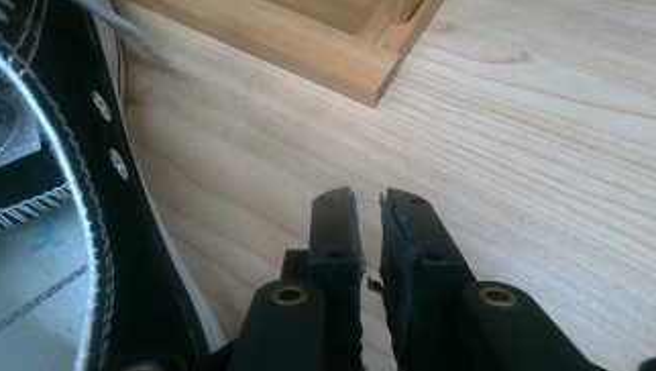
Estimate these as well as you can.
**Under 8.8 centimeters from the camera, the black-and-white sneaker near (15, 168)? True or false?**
false

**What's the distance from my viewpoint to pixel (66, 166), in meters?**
Roughly 0.083 meters from the viewpoint.

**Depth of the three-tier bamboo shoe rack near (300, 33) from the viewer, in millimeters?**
It's about 174 millimeters away.

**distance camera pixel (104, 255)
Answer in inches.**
Its depth is about 3.1 inches.

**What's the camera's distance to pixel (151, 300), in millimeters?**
It's 75 millimeters away.

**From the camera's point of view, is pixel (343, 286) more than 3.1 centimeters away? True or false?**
true

